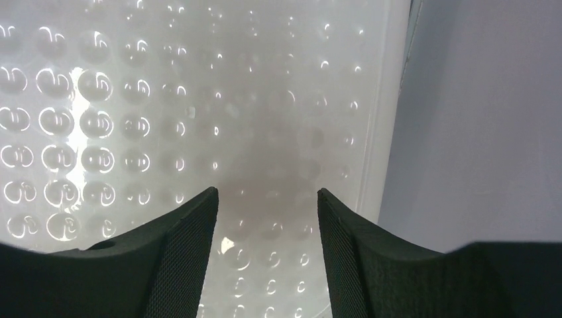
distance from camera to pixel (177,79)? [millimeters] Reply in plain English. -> The depth is 137 millimeters.
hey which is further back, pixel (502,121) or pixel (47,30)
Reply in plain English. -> I'd go with pixel (502,121).
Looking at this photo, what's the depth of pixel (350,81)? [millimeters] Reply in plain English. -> Looks like 149 millimeters.
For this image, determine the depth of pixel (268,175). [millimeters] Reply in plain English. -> Approximately 150 millimeters.
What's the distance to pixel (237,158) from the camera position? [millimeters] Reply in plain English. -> Maybe 147 millimeters.
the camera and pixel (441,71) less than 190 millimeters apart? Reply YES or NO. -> NO
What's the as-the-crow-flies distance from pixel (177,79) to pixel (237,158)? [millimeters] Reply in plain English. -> It's about 48 millimeters.
